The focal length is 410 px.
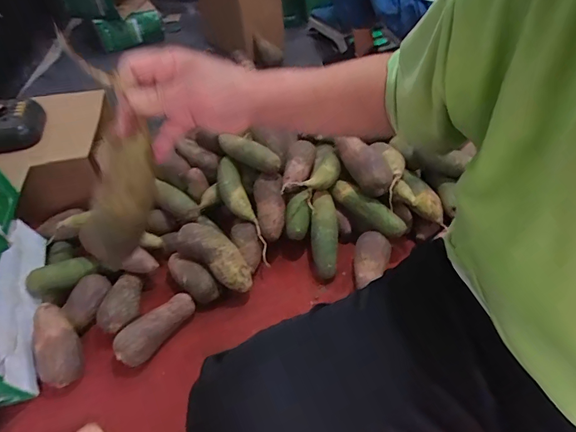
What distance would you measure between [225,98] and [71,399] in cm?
64.9

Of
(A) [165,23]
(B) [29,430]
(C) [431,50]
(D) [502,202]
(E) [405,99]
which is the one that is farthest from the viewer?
(A) [165,23]

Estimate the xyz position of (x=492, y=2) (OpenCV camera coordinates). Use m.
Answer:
(0.120, -0.125, 0.242)

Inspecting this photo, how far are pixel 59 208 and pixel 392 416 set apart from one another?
3.601 ft

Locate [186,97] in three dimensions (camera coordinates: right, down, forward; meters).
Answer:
(-0.085, -0.099, 0.345)

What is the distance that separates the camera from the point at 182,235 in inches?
34.07

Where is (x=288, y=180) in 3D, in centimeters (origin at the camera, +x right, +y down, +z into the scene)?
(0.1, -7.7, 88.9)

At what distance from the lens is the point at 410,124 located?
36.1cm

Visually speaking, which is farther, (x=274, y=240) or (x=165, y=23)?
(x=165, y=23)

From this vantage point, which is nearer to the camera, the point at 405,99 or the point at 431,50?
the point at 431,50

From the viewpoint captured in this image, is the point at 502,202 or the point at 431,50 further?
the point at 431,50

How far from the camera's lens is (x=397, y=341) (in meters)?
0.362

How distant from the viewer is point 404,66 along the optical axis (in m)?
0.373

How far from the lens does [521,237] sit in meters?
0.242

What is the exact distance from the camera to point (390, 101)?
1.289 feet

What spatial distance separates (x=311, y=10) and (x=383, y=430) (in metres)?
1.846

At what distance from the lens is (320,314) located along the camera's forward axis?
0.367 meters

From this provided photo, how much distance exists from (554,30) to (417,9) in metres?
1.035

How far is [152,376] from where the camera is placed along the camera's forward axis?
74.9cm

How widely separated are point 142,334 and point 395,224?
541mm

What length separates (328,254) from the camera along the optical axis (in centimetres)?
87.3

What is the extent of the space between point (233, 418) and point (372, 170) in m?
0.672

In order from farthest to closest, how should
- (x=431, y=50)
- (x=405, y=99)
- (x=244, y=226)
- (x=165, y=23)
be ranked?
(x=165, y=23) → (x=244, y=226) → (x=405, y=99) → (x=431, y=50)
